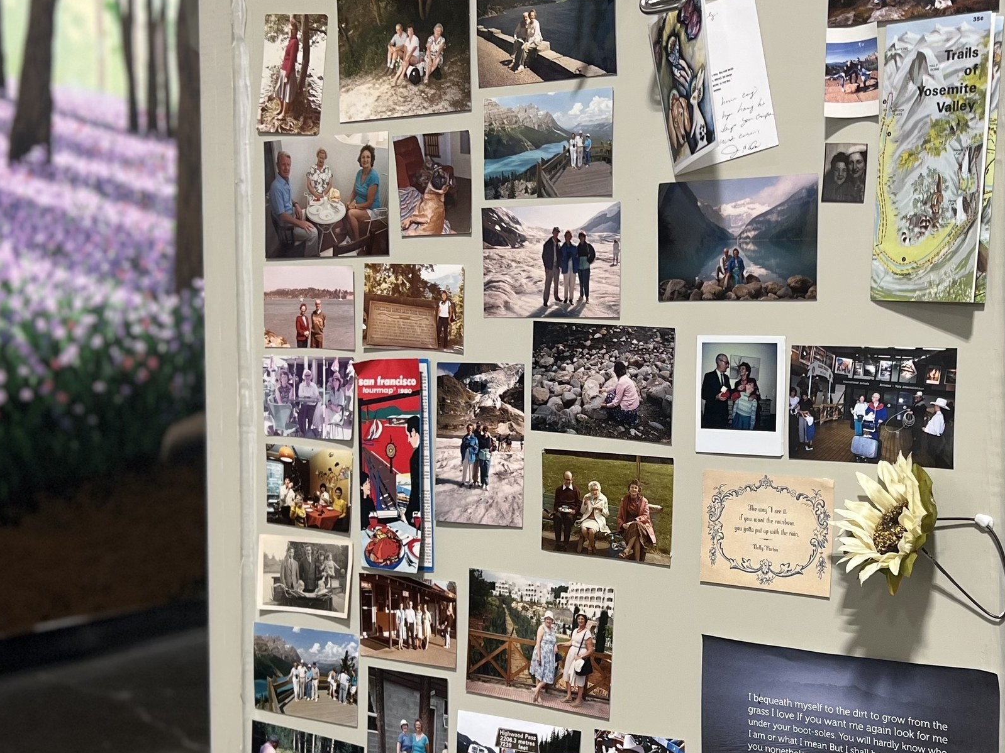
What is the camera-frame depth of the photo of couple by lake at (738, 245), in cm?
141.7
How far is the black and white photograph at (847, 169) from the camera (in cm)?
135.4
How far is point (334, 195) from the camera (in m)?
1.698
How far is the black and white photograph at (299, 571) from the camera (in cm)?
174.0
